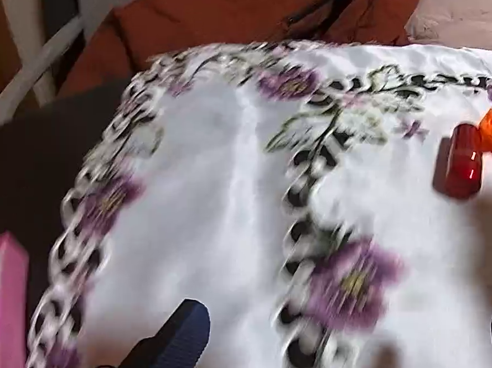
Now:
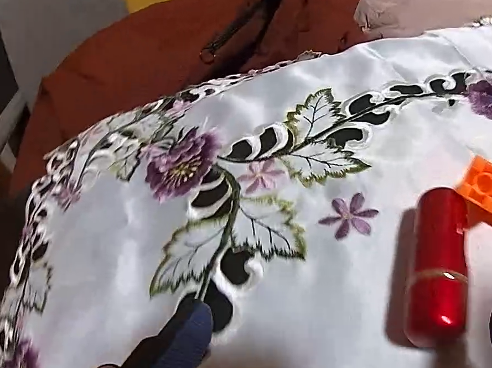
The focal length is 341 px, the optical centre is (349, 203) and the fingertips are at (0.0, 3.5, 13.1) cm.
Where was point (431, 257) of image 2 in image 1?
[463, 148]
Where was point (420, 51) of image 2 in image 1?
[458, 57]
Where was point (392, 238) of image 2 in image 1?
[436, 146]
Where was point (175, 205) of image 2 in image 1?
[288, 104]
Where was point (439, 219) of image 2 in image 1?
[467, 137]
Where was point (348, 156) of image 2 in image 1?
[410, 103]
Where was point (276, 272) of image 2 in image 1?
[366, 147]
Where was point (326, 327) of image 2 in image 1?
[396, 177]
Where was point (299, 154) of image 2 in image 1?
[378, 95]
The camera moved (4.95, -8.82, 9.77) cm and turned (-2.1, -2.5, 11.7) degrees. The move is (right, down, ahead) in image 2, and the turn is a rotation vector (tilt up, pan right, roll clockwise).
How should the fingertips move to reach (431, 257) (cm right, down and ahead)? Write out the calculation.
Same point in image 1: (463, 148)
Lens distortion: small
With the camera's turn undone = (463, 148) rotated by (2.1, 2.5, -11.7) degrees = (465, 110)
Shift in y = 110 - 257 = -147 px
Pixels from centre = 110 - 203 = -93 px
Depth = (focal length · move down - pixels from centre · move ahead) / shift = (341 · (-8.82) - (-93) · 9.77) / (-147) = (-3007.62 - (-908.61)) / (-147) = -2099.01 / (-147) = 14.3 cm
Right of the camera = (x - centre x) · depth / focal length = (431 - 349) · 14.3 / 341 = 3.4 cm
Down from the camera = (y - centre y) · depth / focal length = (257 - 203) · 14.3 / 341 = 2.3 cm
Offset = (right, down, depth) - fingertips = (3.4, 2.3, 14.3) - (0.0, 3.5, 13.1) = (3.4, -1.2, 1.2) cm
Between the fingers? maybe
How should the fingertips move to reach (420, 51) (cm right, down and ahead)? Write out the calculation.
Same point in image 1: (458, 57)
Lens distortion: too large to triangulate
Depth ≈ 27.8 cm
Right of the camera ≈ 6.3 cm
Down from the camera ≈ -13.6 cm
Offset = (right, down, depth) - fingertips = (6.3, -13.6, 27.8) - (0.0, 3.5, 13.1) = (6.3, -17.1, 14.7) cm
Between the fingers? no
